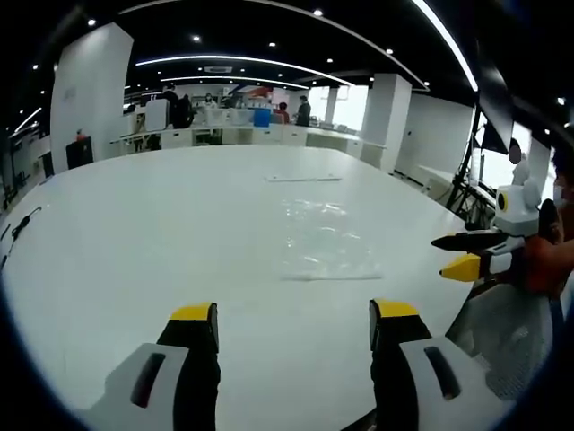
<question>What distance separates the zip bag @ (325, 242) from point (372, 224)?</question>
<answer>About 6.4 inches.</answer>
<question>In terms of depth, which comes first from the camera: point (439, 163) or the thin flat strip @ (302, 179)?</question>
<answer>The thin flat strip @ (302, 179) is closer.</answer>
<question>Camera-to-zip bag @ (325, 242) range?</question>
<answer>I'd say 13.8 inches.</answer>
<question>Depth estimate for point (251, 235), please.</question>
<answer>That's 13.3 inches.</answer>
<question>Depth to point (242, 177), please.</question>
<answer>Roughly 23.0 inches from the viewpoint.</answer>
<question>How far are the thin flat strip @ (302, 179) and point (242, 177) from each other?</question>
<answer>Estimated: 7.9 inches.</answer>
